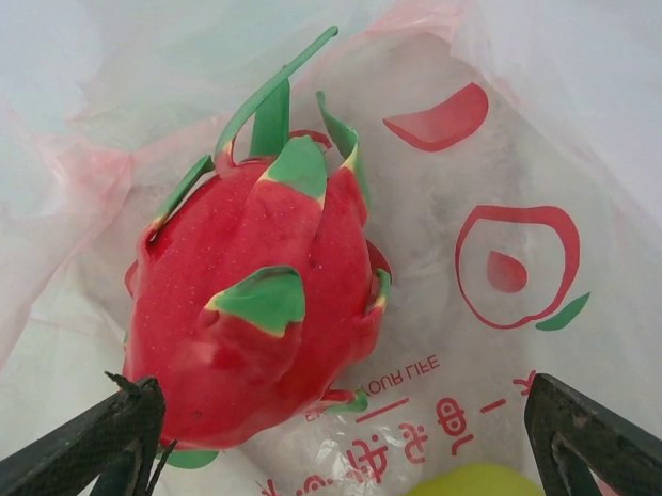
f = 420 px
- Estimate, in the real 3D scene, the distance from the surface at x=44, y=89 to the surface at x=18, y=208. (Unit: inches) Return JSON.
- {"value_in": 3.9}
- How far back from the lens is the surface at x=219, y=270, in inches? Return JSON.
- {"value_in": 5.0}
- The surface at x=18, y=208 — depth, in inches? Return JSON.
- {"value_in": 10.8}
